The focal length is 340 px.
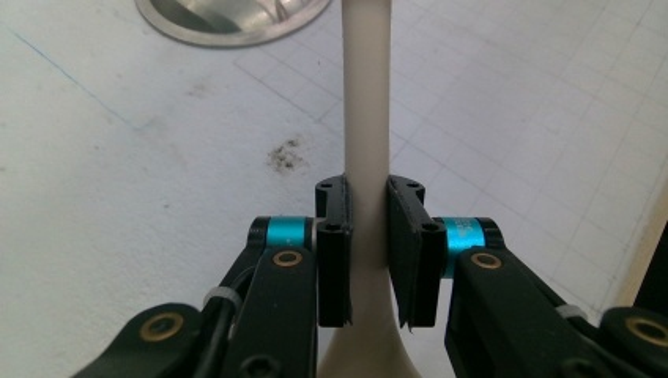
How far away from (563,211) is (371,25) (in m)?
0.148

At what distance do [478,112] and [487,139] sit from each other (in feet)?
0.061

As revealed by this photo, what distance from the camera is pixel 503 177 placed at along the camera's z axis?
0.183 metres

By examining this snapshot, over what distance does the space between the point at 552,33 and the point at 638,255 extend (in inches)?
5.94

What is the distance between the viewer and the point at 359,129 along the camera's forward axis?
0.095m

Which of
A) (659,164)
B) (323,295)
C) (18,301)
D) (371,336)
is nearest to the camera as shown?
(323,295)

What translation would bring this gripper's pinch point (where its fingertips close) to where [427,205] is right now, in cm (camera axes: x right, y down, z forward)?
(3.8, 0.3, 6.4)

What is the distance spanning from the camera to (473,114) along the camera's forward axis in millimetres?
200

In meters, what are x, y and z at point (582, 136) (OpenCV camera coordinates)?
(0.144, -0.030, 0.195)

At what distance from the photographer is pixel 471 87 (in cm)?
20.8

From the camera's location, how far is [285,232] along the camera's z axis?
0.082m

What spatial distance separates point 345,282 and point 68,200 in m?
0.171

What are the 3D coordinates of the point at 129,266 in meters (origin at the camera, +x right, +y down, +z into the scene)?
(-0.097, 0.038, 0.161)

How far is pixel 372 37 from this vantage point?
92 mm

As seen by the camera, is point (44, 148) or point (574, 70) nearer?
point (44, 148)

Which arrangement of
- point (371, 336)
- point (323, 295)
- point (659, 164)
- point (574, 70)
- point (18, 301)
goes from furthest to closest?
point (574, 70) → point (659, 164) → point (18, 301) → point (371, 336) → point (323, 295)

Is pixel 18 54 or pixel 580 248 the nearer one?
pixel 580 248

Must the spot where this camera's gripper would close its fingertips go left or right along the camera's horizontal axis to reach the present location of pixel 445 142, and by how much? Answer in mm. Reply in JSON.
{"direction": "right", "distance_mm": 53}

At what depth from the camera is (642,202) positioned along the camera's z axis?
17.8cm

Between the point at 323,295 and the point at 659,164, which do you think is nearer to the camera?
the point at 323,295

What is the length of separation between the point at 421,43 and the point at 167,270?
201mm

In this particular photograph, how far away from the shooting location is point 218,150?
188 millimetres

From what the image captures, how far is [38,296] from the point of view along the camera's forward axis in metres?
0.155

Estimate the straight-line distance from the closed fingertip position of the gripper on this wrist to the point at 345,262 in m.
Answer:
0.038

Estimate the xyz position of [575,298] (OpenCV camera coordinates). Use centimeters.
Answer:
(11.3, 5.2, 15.7)

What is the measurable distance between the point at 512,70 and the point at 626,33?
0.296 feet

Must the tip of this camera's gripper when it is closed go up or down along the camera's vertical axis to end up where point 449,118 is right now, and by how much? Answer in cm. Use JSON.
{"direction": "up", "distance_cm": 4.7}
